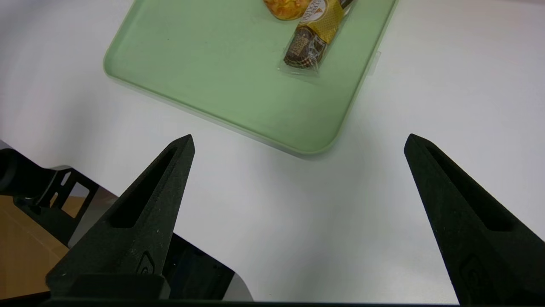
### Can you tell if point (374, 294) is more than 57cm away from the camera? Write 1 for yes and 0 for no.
0

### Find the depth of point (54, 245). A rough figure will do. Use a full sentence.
From the lens, point (54, 245) is about 135cm away.

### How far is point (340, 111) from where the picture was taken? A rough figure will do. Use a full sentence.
Seen from the camera, point (340, 111) lies at a depth of 30cm.

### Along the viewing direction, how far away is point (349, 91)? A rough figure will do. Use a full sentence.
The camera is separated from point (349, 91) by 30cm.

